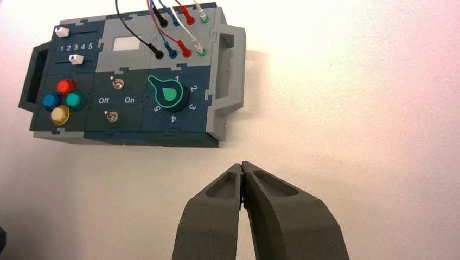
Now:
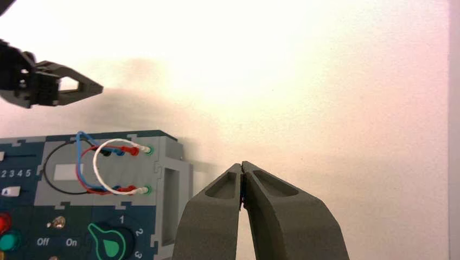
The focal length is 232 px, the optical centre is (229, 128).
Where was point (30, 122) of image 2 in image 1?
hidden
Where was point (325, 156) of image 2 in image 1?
[387, 140]
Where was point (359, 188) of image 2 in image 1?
[427, 178]
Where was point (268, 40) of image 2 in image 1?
[328, 11]
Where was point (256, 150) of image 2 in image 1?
[308, 127]
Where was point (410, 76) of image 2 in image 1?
out of view
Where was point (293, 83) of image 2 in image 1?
[355, 59]
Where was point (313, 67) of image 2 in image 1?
[379, 42]
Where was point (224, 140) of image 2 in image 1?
[273, 114]
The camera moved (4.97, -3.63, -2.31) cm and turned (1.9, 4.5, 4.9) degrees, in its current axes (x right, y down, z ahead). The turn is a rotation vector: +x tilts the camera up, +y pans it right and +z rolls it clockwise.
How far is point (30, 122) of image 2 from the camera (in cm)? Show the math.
Same point in image 1: hidden, so can't triangulate
Depth ≈ 48.5 cm
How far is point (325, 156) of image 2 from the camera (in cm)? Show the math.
Same point in image 1: (387, 140)
Lens distortion: small
With the camera's turn undone = (387, 140) rotated by (-1.9, -4.5, -4.9) degrees = (363, 135)
Disparity in x = 363 - 325 = 38 px
Pixels from centre = 363 - 229 = 134 px
Depth = (focal length × move right - pixels from centre × move ahead) / disparity = (232 × 4.97 - 134 × (-2.31)) / 38 = (1153.04 - (-309.54)) / 38 = 1462.58 / 38 = 38.5 cm
